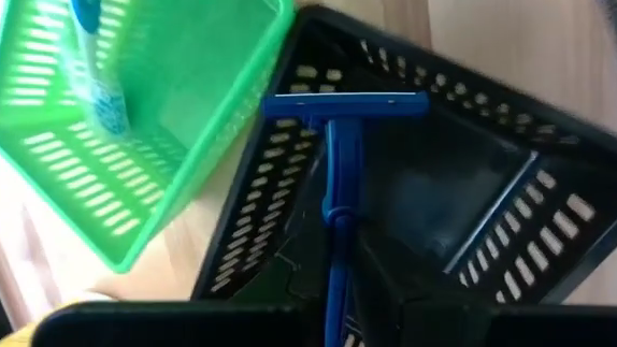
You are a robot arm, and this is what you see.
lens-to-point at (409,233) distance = 172 millimetres
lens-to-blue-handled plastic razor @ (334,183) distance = 95 millimetres
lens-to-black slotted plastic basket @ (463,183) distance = 158 millimetres
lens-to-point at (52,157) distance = 187 millimetres
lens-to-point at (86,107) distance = 194 millimetres
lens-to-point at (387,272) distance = 68 millimetres
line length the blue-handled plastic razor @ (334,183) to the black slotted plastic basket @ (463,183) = 89 millimetres
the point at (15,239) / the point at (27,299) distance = 61 millimetres
